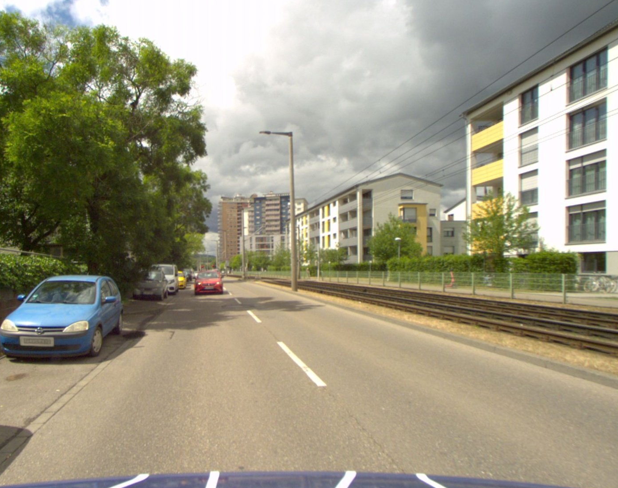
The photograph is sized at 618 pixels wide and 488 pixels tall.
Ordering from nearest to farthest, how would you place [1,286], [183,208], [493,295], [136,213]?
[1,286] → [136,213] → [493,295] → [183,208]

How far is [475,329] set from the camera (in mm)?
11406

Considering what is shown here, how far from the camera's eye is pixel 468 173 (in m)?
36.7

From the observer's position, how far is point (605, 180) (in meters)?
26.2

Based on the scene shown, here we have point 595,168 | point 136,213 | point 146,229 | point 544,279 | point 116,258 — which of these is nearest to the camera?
point 136,213

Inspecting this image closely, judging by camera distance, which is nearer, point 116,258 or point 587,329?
point 587,329

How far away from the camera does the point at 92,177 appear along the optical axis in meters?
10.1

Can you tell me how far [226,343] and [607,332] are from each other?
957 cm

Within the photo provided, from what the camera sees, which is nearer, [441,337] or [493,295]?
[441,337]

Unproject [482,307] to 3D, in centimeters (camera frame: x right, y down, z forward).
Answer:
(607, 241, 1666)

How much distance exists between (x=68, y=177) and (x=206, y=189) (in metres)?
36.5

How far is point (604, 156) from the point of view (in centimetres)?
2638

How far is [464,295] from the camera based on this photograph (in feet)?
73.6

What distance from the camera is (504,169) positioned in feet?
109

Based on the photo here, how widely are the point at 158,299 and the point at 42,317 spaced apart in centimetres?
1453

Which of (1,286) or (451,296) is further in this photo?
(451,296)

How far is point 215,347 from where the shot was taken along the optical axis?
314 inches

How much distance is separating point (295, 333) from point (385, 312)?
18.4 feet

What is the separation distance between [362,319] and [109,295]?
7.10 m

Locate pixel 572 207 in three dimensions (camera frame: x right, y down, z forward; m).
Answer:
(14.68, -1.96, 28.04)

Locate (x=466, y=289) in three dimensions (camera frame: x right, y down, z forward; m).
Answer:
(8.77, 2.80, 26.48)

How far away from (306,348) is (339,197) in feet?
207

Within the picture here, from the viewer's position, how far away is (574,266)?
2393cm
